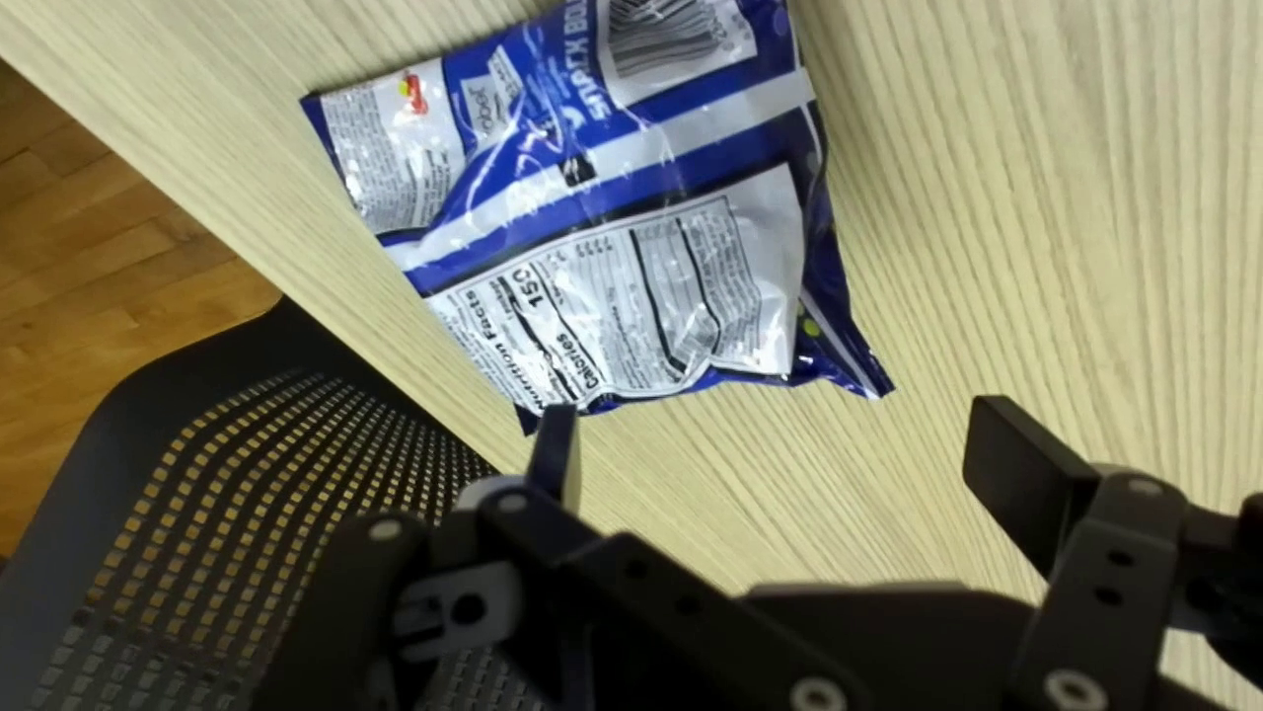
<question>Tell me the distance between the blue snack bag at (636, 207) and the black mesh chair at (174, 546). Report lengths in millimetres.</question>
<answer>463</answer>
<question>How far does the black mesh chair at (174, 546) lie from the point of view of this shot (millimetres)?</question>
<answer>478</answer>
